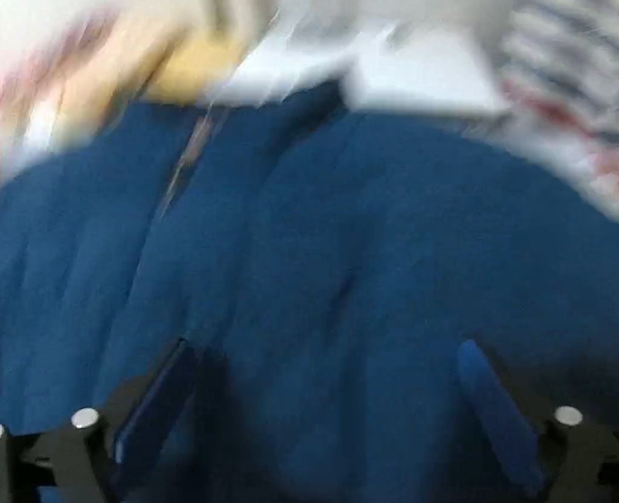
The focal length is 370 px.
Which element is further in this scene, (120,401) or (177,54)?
(177,54)

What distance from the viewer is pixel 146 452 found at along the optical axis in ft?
0.245

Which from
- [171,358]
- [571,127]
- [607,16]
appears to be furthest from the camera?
[571,127]

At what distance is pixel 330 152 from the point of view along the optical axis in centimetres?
20.4

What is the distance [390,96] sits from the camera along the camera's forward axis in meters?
0.550

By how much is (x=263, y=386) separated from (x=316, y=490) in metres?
0.041

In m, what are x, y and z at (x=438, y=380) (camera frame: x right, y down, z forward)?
(0.044, 0.045, 0.117)

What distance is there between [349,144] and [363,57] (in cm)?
55.6

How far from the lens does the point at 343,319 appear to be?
137 mm

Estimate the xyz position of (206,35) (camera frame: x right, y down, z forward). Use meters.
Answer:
(-0.277, -0.564, 0.833)

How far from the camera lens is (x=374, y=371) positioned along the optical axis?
0.403 ft

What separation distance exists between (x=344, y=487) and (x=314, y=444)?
1.8 cm

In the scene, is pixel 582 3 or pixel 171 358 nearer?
pixel 171 358

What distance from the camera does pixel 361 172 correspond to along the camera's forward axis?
0.620 feet

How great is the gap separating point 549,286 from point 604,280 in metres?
0.033

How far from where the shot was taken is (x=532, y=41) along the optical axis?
1.596 feet

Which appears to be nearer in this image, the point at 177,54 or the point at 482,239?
the point at 482,239

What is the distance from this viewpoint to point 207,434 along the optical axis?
0.114 m

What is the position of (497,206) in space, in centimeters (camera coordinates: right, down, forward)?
(9.0, -2.1, 16.1)

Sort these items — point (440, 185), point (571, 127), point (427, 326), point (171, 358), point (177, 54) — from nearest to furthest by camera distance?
point (171, 358) < point (427, 326) < point (440, 185) < point (571, 127) < point (177, 54)

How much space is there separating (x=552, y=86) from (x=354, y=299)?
0.612 m

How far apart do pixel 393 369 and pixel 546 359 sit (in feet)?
0.194

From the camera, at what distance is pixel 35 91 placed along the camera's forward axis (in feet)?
2.002
